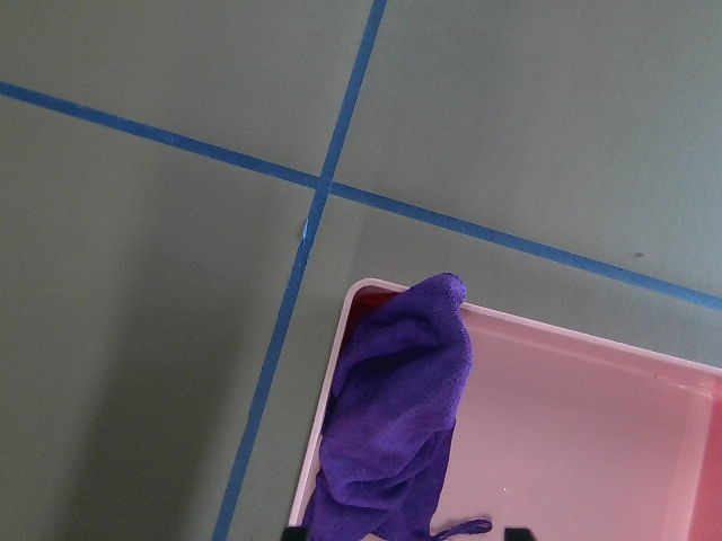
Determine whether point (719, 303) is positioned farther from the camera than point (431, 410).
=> Yes.
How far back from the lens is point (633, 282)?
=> Close to 42.9 centimetres.
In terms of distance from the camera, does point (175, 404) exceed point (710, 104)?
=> No.
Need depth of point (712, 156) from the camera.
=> The camera is 44.4 centimetres from point (712, 156).
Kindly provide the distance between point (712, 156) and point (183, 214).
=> Looks like 44.2 centimetres.
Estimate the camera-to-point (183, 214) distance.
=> Somewhere near 39.7 centimetres.
